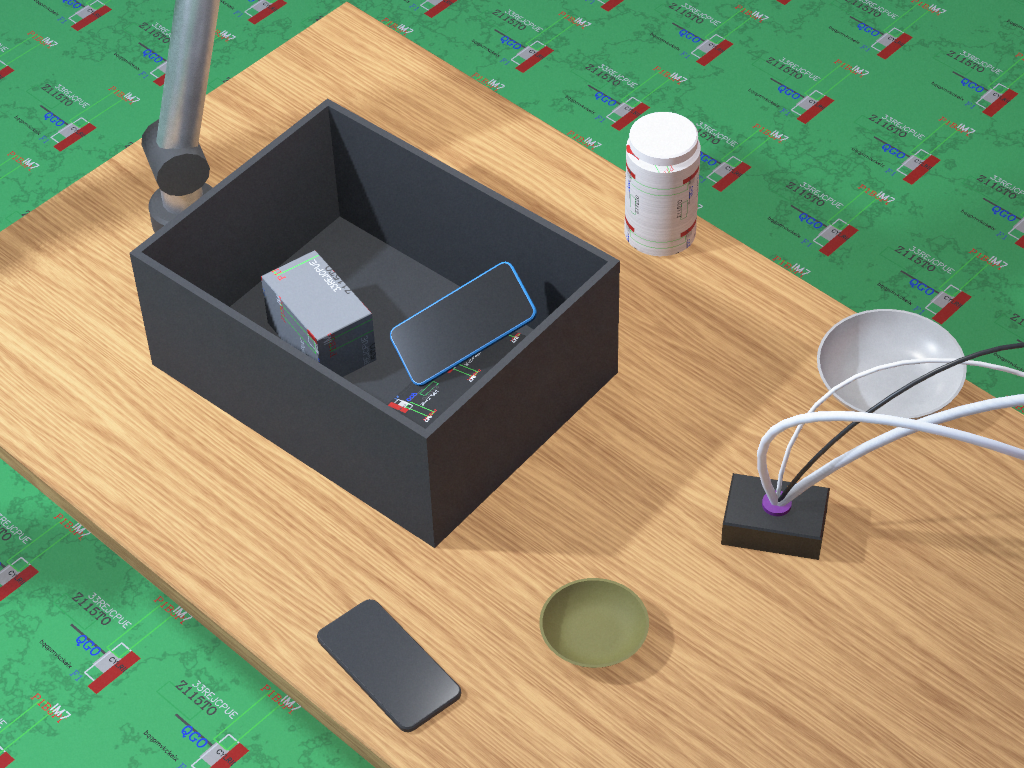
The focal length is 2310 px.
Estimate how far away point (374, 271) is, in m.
2.566
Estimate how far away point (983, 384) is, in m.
3.378
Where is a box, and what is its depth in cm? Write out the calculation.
Position in the image: (319, 314)
Endpoints: (275, 269), (363, 366)
Size in pixels = √((363 − 275)² + (366 − 269)²) = 131 px
Physical size ≈ 14.0 cm
Distance = focal length × physical size ÷ size in pixels = 2310 × 14.0 ÷ 131 = 246.9 cm
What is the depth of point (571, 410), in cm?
241.5
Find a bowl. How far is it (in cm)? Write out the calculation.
Position in the image: (594, 622)
Endpoints: (539, 623), (648, 623)
Size in pixels = 648 − 539 = 109 px
Physical size ≈ 10.5 cm
Distance = focal length × physical size ÷ size in pixels = 2310 × 10.5 ÷ 109 = 222.5 cm
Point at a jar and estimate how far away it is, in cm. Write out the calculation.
Position in the image: (662, 184)
Endpoints: (660, 255), (664, 112)
Size in pixels = √((664 − 660)² + (255 − 112)²) = 143 px
Physical size ≈ 16.3 cm
Distance = focal length × physical size ÷ size in pixels = 2310 × 16.3 ÷ 143 = 263.3 cm
